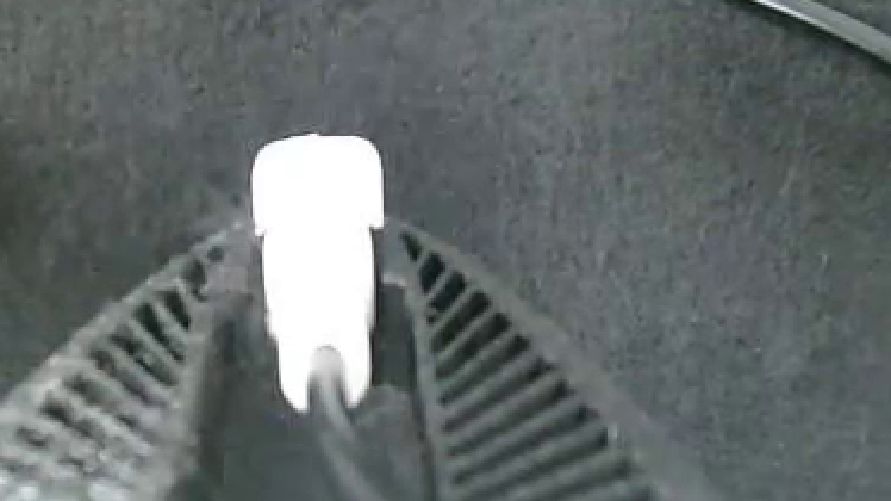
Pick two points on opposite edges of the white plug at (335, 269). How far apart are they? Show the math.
Physical size ≈ 1.3 cm
Opposite edges: (263, 274), (375, 267)
Size in pixels = √((375 − 263)² + (274 − 267)²) = 112 px
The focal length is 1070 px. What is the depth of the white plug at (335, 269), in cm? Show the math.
Distance = focal length × physical size ÷ size in pixels = 1070 × 1.3 ÷ 112 = 12.4 cm
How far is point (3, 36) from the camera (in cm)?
22.8
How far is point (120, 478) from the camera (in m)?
0.090
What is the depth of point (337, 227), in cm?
12.7
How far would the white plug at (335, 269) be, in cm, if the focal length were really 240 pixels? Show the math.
Distance = focal length × physical size ÷ size in pixels = 240 × 1.3 ÷ 112 = 2.8 cm
